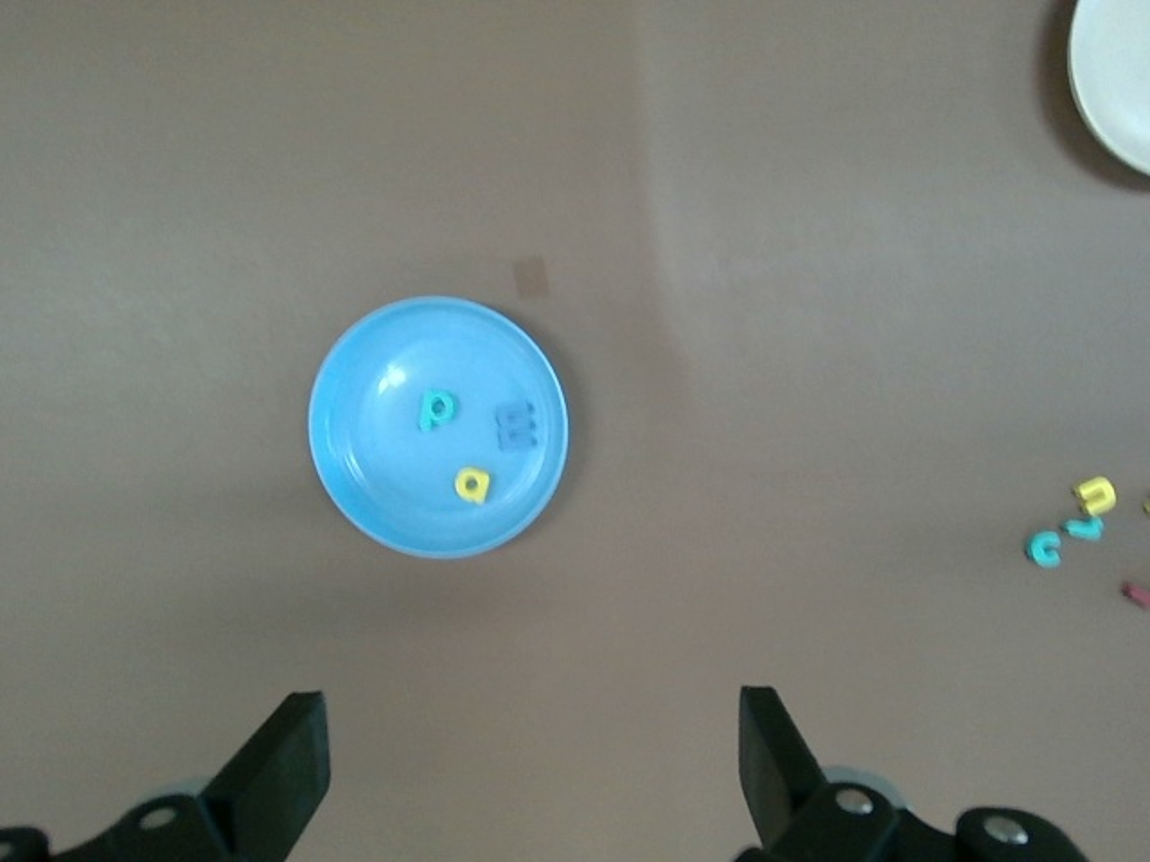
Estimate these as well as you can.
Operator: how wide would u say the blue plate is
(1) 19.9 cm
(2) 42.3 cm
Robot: 1
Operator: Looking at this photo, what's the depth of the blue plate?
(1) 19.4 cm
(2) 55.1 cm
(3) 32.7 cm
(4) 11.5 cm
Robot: 2
